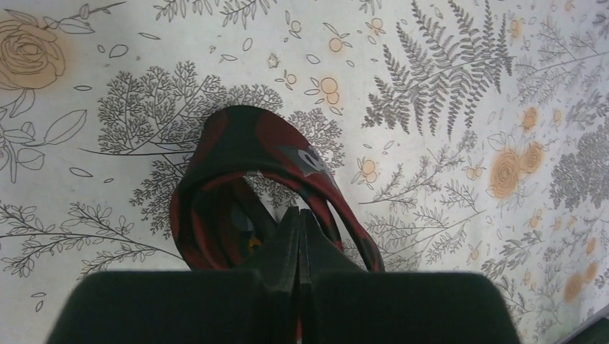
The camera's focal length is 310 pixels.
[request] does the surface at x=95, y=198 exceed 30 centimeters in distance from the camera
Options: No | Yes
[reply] No
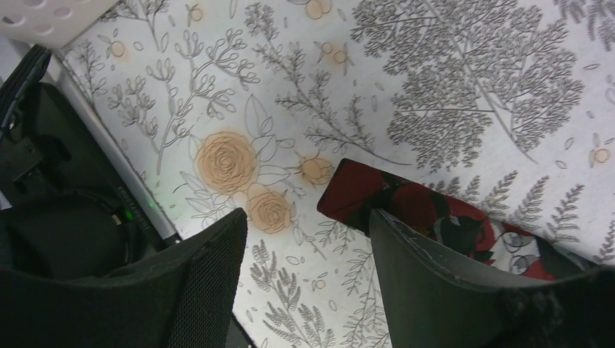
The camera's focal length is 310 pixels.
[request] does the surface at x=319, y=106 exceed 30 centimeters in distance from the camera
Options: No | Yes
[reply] No
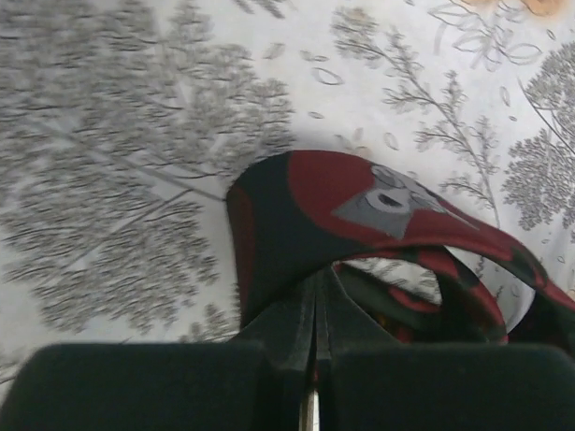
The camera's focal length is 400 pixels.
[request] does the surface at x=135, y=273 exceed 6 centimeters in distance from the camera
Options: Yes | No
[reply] Yes
